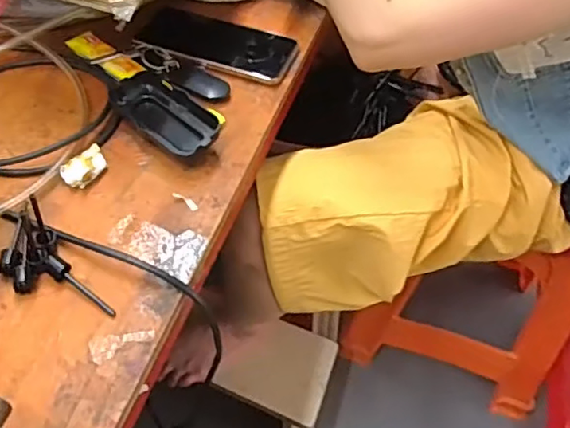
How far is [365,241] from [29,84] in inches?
14.69

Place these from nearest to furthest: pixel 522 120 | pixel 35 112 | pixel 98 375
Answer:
pixel 98 375
pixel 35 112
pixel 522 120

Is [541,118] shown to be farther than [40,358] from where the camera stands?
Yes

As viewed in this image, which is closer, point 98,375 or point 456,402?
point 98,375

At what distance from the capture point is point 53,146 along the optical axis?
49.2 centimetres

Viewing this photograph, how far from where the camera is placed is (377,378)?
1130 millimetres

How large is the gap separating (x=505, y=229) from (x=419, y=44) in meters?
0.27

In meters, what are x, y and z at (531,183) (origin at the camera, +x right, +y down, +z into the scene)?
(0.254, -0.036, 0.671)

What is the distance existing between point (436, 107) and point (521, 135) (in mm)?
101

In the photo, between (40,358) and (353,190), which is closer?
(40,358)

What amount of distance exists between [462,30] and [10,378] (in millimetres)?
440

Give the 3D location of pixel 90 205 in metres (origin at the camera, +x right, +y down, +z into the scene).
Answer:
(-0.158, -0.007, 0.457)

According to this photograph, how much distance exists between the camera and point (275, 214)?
587 mm

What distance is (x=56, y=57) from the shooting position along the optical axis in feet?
1.76

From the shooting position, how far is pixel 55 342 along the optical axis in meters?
0.39

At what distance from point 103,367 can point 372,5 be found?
36.5cm

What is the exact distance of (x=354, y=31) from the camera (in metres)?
0.53

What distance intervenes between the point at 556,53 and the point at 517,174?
0.13 metres

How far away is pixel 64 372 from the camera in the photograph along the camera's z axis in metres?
0.38

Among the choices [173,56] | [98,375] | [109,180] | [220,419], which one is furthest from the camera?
[220,419]

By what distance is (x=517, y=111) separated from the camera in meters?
0.65

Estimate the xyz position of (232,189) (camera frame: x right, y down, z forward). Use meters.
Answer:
(-0.045, -0.021, 0.487)

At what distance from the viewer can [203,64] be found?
57.7 cm
